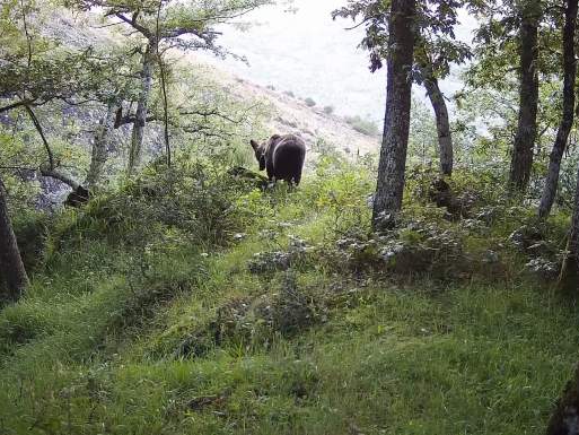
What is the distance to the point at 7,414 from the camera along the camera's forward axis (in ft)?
18.0

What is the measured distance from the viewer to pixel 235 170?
1271 centimetres

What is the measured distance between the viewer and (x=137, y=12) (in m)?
15.0

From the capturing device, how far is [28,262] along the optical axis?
40.1 feet

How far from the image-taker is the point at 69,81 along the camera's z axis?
13.0 m

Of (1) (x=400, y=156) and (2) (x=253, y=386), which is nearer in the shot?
(2) (x=253, y=386)

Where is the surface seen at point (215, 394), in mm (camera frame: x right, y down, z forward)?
(-649, 1548, 5454)

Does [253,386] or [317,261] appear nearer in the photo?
[253,386]

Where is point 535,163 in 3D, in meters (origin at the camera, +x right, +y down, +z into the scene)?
(4.87, -1.07, 12.13)

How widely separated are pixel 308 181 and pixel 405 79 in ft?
21.9

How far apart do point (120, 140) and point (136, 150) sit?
709 cm

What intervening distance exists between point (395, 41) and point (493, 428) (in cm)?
540

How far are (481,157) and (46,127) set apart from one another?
15092mm

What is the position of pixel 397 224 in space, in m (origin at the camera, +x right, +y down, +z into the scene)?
(1.46, 0.09, 8.30)

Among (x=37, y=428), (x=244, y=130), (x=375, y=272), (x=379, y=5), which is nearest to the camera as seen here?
(x=37, y=428)

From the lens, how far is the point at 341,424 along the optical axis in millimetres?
4867

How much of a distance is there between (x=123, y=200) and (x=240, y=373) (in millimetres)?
6751

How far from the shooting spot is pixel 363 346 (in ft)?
19.8

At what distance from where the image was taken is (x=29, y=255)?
1229 cm

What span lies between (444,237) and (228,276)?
115 inches

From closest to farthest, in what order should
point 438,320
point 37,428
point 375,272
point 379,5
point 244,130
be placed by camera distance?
point 37,428
point 438,320
point 375,272
point 379,5
point 244,130

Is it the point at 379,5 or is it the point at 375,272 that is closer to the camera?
the point at 375,272

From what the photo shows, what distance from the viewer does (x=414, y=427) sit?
4.76 m
